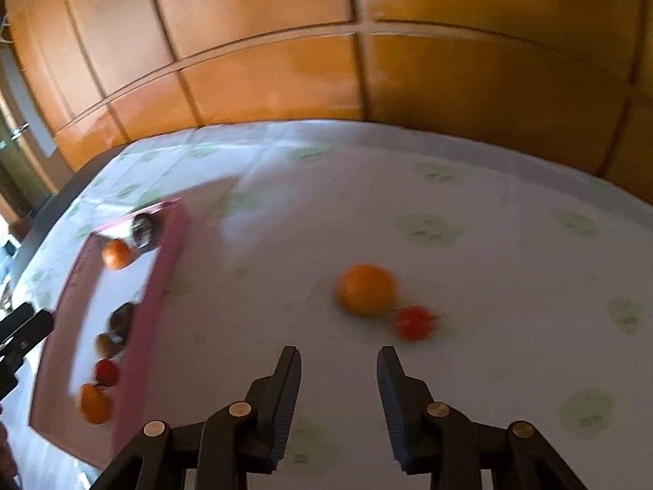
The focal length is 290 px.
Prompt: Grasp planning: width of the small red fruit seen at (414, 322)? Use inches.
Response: 1.2 inches

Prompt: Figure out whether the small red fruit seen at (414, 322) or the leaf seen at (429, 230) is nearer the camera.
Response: the small red fruit

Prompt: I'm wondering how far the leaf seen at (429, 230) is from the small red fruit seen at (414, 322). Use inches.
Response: 4.2 inches

